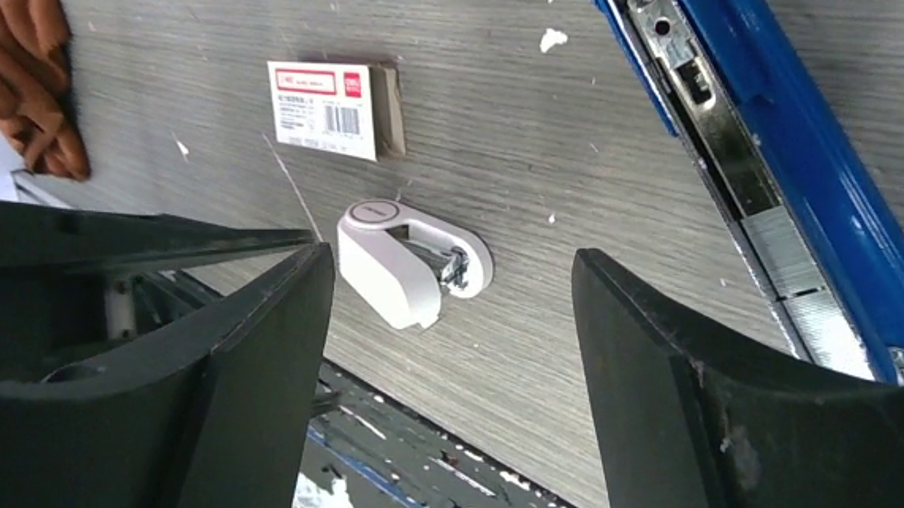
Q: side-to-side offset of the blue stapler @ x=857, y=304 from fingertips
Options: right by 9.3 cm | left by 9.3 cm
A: right by 9.3 cm
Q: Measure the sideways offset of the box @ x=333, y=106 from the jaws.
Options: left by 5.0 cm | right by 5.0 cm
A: left by 5.0 cm
